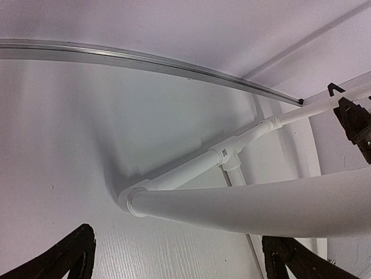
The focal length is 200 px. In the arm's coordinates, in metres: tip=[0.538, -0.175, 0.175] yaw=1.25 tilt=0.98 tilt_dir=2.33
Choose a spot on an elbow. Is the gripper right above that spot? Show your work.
Elbow: pixel (132, 201)
Going straight down, the gripper lands at: (105, 218)
Gap right in the picture ≈ 0.018 m
Gap up in the picture ≈ 0.024 m
Picture right, in the arm's axes = (cos(yaw), sin(yaw)) = (cos(1.25), sin(1.25)) = (0.315, 0.949)
Picture up, in the arm's axes = (-sin(yaw), cos(yaw)) = (-0.949, 0.315)
Move = gap right · picture right + gap up · picture up = 0.018 · (0.315, 0.949) + 0.024 · (-0.949, 0.315) = (-0.017, 0.025) m
Goal = tip + move = (0.538, -0.175) + (-0.017, 0.025) = (0.521, -0.150) m
Length of the move = √((-0.017)² + 0.025²) = 0.030 m
Lined up (within 0.02 m)? 0.030 ≥ 0.02, so no
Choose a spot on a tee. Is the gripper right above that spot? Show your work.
Tee: pixel (229, 154)
Going straight down, the gripper lands at: (105, 218)
Gap right in the picture ≈ 0.187 m
Gap up in the picture ≈ 0.106 m
Picture right, in the arm's axes = (cos(yaw), sin(yaw)) = (cos(1.25), sin(1.25)) = (0.315, 0.949)
Picture up, in the arm's axes = (-sin(yaw), cos(yaw)) = (-0.949, 0.315)
Move = gap right · picture right + gap up · picture up = 0.187 · (0.315, 0.949) + 0.106 · (-0.949, 0.315) = (-0.042, 0.211) m
Goal = tip + move = (0.538, -0.175) + (-0.042, 0.211) = (0.496, 0.036) m
Length of the move = √((-0.042)² + 0.211²) = 0.215 m
Lined up (within 0.02 m)? 0.215 ≥ 0.02, so no
